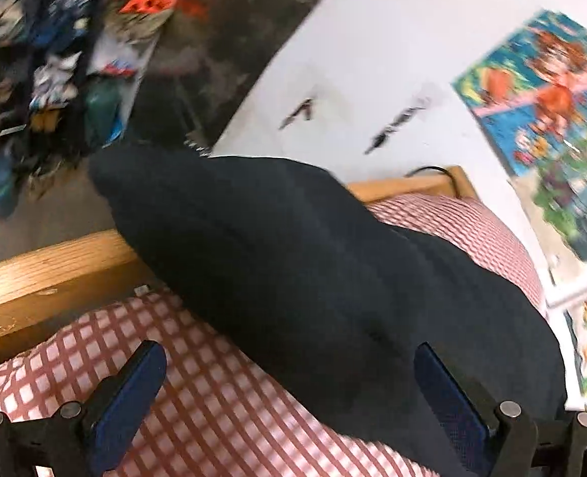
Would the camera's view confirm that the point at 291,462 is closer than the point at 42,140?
Yes

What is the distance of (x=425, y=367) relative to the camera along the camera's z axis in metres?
0.100

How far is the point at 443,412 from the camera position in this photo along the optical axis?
85 millimetres

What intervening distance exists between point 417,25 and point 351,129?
1.102 feet

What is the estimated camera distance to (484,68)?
19.87 inches

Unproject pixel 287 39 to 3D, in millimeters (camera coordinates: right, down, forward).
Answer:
(-19, -635, 850)

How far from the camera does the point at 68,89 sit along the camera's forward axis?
1.238 metres

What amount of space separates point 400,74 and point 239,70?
63.4 centimetres

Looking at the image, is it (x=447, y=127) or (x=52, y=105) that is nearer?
(x=447, y=127)

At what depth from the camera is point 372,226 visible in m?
0.168

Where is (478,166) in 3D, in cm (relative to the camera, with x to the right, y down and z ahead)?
(39.3, -15.8, 57.0)

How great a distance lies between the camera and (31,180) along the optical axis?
110.7cm

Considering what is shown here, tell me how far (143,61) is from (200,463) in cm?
200.1

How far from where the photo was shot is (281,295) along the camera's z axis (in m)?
0.132

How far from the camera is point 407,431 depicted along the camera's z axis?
0.129 metres

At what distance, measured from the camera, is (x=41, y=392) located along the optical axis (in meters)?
0.077

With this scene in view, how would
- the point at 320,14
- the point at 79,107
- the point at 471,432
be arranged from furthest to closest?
1. the point at 79,107
2. the point at 320,14
3. the point at 471,432

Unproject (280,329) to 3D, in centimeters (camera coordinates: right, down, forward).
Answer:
(-0.6, 3.9, 13.0)

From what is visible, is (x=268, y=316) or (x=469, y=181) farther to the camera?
(x=469, y=181)

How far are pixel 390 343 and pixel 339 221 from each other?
0.067m

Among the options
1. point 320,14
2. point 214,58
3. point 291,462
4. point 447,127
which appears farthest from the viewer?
point 214,58

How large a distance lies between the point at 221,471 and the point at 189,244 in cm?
9.7

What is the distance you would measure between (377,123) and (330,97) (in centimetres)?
16.5
